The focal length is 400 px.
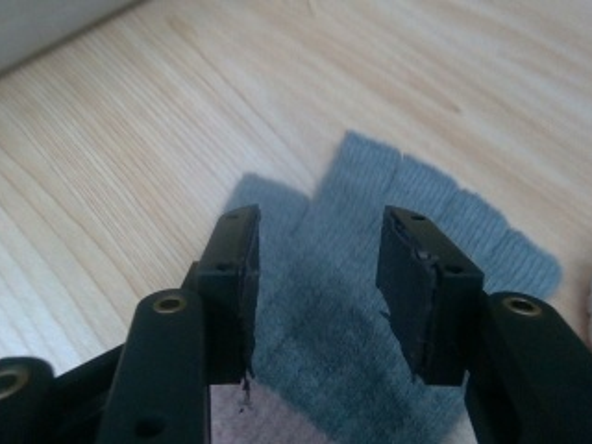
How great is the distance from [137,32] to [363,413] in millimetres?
202

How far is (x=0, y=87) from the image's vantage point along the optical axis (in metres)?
0.18

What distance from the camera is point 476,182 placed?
169 millimetres

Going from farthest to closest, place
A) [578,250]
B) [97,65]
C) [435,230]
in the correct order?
[97,65] > [578,250] > [435,230]

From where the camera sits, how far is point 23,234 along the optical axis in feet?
0.49

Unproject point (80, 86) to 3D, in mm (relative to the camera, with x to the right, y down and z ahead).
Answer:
(-101, -64, 184)

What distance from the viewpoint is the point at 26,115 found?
17.5 centimetres

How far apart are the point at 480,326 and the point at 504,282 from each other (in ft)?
0.24

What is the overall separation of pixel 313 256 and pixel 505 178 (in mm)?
96

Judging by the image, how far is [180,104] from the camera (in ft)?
0.59

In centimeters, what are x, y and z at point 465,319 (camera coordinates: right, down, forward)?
(3.0, 1.7, 7.3)

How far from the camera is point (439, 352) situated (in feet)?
0.24

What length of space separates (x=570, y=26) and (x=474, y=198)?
0.13 metres

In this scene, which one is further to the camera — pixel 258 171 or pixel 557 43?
pixel 557 43

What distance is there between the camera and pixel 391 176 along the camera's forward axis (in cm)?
16.1

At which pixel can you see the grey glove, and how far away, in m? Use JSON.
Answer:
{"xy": [444, 217], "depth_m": 0.150}

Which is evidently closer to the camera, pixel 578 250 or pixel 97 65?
pixel 578 250

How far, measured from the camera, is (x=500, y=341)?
0.06m
